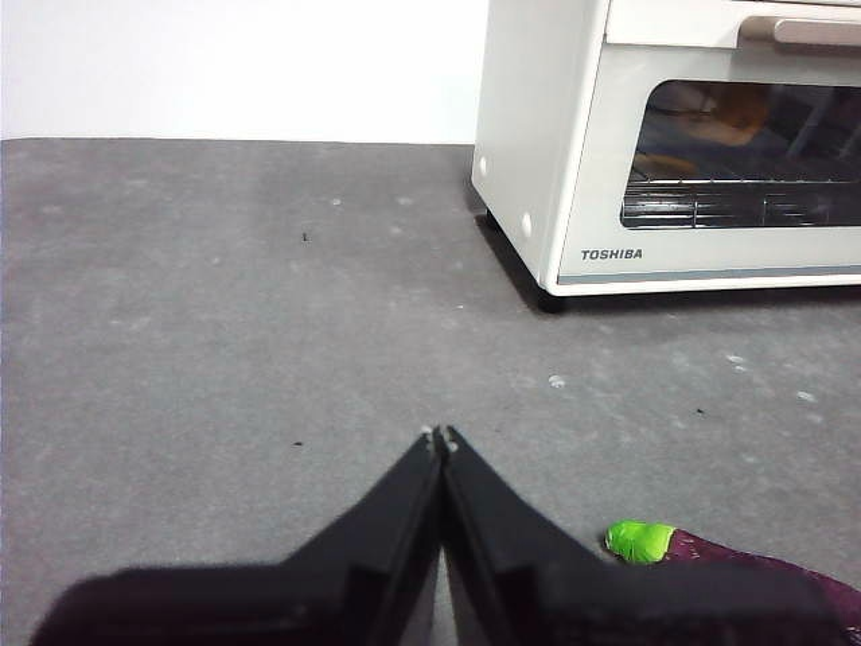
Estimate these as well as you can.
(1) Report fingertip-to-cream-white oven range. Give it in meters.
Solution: ~0.281 meters
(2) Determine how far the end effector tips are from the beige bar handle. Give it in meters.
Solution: ~0.305 meters
